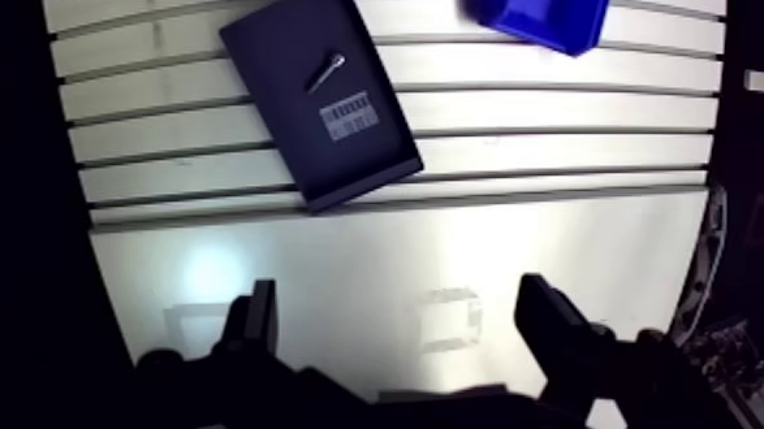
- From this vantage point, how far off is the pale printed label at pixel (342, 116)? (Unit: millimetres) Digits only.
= 490
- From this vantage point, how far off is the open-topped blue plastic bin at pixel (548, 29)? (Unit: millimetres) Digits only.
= 437
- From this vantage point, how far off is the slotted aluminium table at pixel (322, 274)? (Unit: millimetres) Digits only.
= 567
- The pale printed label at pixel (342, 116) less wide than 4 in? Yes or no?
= yes
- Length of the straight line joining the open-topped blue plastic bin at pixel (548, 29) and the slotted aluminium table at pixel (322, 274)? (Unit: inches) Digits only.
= 14.4
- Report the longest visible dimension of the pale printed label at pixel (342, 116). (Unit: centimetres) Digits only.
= 5.2
